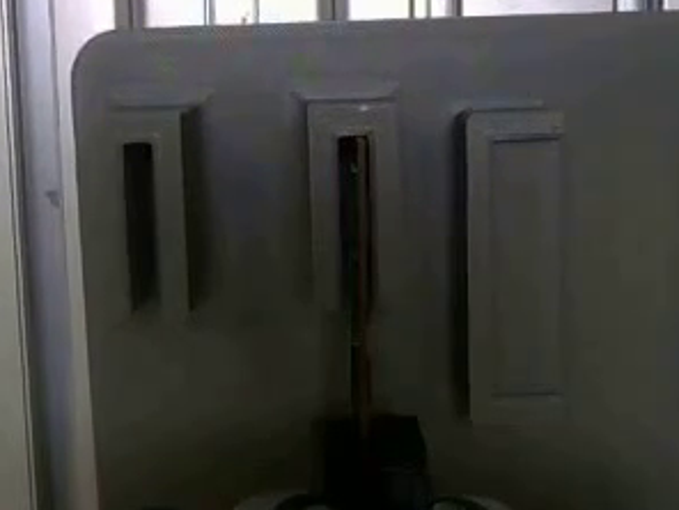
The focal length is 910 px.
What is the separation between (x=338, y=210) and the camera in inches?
6.14

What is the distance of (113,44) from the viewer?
165 mm

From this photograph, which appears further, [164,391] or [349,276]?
[164,391]

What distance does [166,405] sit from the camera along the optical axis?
0.180 m

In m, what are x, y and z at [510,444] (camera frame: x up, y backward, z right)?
(-0.037, -0.184, 0.033)

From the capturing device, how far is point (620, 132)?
171mm

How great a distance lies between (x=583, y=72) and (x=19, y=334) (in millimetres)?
123

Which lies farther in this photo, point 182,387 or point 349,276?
point 182,387

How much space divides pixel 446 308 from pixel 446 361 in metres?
0.011

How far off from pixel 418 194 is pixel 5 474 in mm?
104

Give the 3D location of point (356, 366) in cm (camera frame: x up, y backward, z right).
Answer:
(-2.1, -17.6, 0.3)

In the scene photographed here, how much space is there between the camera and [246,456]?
0.599 ft

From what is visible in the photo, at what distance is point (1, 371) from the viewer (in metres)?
0.186

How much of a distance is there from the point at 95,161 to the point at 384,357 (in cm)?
6.7

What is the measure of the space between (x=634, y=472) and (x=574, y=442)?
0.014m

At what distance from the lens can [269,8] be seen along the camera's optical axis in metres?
0.172

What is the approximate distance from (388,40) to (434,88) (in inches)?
0.49

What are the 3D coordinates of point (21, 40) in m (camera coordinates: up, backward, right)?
(0.042, -0.173, -0.063)

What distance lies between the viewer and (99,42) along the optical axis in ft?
0.542

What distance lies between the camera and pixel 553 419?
0.601 feet
